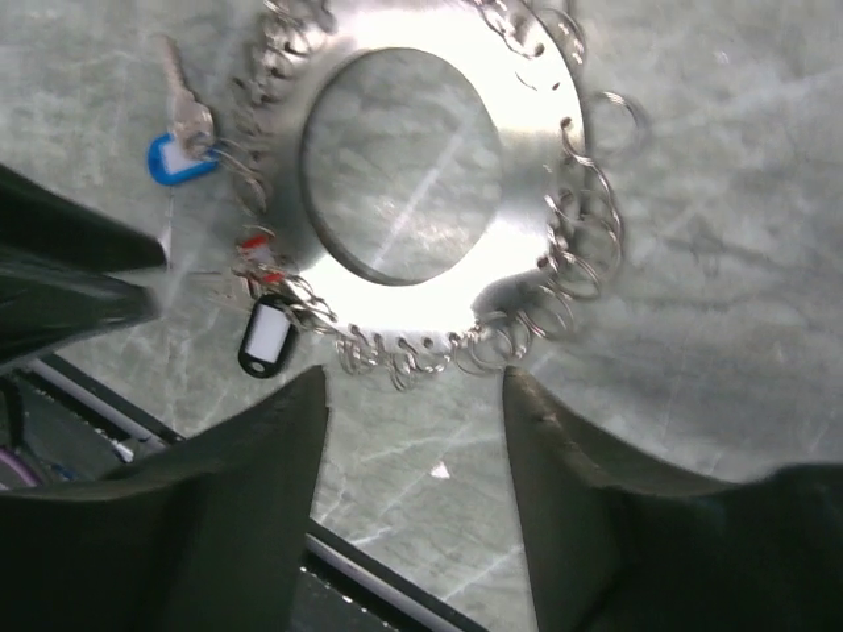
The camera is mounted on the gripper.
Estimate the small dark fob located at <270, 335>'s real width, not how big it looks in the image. [centimeters] Number only.
2.4
Could you estimate how far the blue tag located at <171, 167> is from the camera? [centimeters] Number only.
24.3
What's the distance to the silver key located at <191, 125> from the camera position? [centimeters] Number only.
23.3
